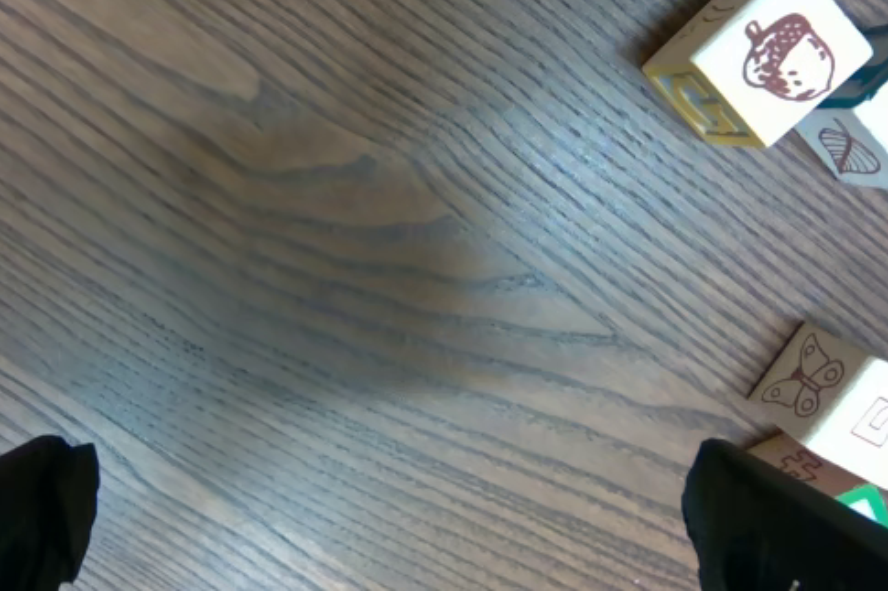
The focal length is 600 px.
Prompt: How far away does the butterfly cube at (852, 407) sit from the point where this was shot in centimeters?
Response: I'd say 15.8cm.

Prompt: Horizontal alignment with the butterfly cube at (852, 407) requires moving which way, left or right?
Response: I'm going with right.

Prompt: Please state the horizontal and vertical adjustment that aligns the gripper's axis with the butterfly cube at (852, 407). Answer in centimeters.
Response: Go 13.1cm right and 3.2cm down.

